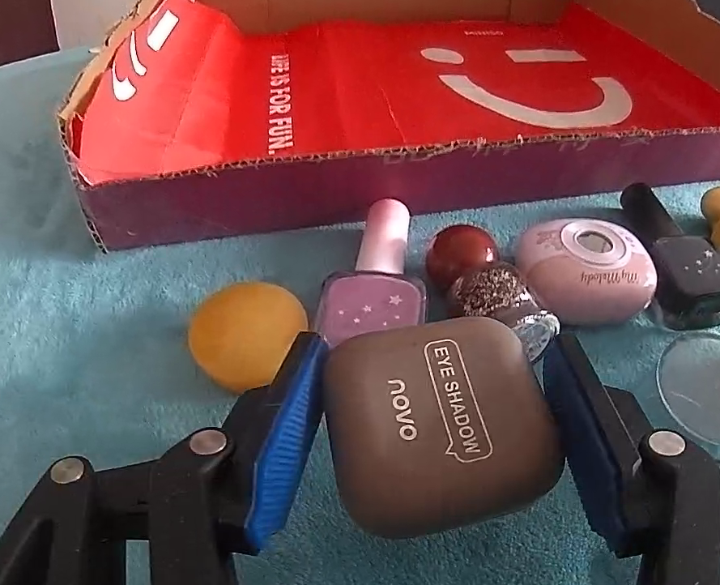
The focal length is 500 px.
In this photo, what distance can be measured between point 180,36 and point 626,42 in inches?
13.19

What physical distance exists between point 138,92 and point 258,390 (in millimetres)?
205

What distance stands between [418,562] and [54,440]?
116 mm

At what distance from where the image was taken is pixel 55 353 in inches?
6.29

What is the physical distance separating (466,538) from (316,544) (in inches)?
1.53

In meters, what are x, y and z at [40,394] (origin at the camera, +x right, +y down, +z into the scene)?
(-0.113, 0.040, 0.148)

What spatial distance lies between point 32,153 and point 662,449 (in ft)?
1.11

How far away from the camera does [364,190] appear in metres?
0.19

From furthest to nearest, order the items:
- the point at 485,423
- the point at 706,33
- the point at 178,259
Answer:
the point at 706,33 > the point at 178,259 > the point at 485,423

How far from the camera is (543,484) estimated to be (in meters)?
0.09

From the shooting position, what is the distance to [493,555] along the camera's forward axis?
11.5 centimetres

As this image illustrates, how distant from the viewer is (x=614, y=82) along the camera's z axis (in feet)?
1.00

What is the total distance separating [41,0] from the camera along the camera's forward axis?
0.97 metres

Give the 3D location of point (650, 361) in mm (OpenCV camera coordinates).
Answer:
(100, 27, 153)

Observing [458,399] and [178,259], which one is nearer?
[458,399]

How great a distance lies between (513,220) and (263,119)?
0.15 m

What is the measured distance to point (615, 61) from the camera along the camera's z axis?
32.1 cm

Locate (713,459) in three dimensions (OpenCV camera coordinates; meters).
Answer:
(0.055, 0.030, 0.062)

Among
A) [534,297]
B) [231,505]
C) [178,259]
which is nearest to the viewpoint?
[231,505]

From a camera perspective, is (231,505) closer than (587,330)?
Yes

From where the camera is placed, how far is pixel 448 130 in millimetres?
249

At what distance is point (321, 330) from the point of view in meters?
0.15
